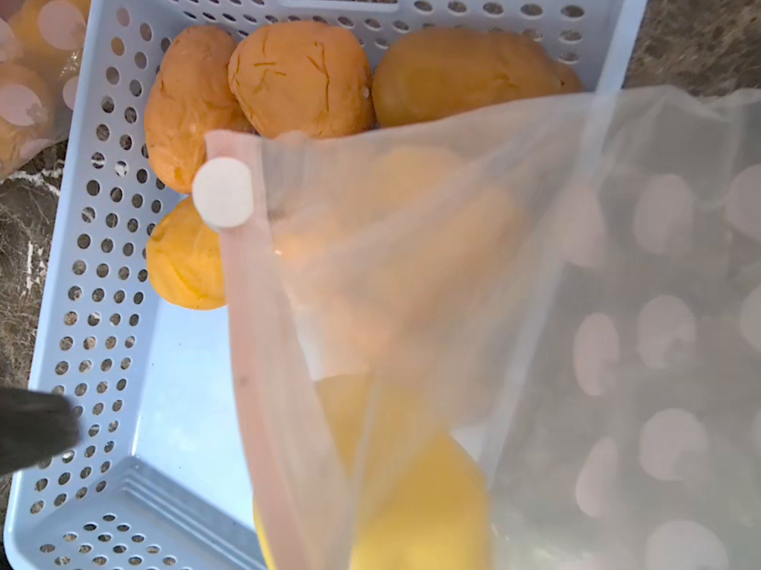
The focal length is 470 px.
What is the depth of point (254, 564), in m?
0.311
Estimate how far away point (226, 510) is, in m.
0.320
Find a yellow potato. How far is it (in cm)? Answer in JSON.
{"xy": [180, 248], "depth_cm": 25.6}
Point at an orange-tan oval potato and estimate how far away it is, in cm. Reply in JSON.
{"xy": [447, 69], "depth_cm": 19.0}
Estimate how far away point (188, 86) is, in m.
0.260
